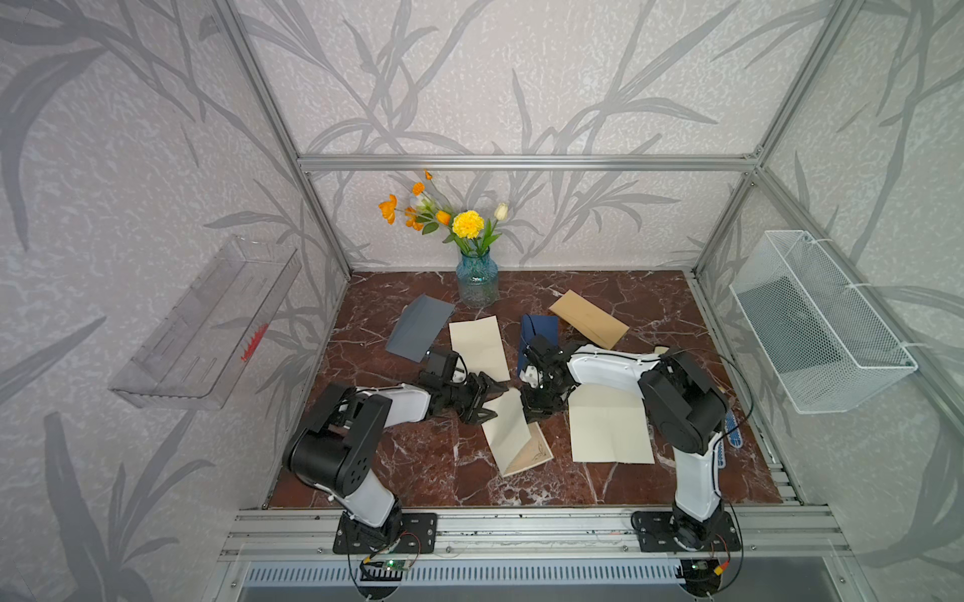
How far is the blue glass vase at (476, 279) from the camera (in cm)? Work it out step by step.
Actual size ≈ 12.6 cm
Endpoints: (455, 279), (498, 279)
Size in the image = 498 - 455 = 43 px
Focal length ≈ 370 px
Depth = focal length × actual size / size in the image = 370 × 12.6 / 43 = 108.4 cm
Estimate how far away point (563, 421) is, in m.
0.907
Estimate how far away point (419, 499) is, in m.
0.798
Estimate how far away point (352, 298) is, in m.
1.163
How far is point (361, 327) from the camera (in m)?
1.089
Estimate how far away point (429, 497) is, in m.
0.799
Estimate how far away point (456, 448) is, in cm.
86.4
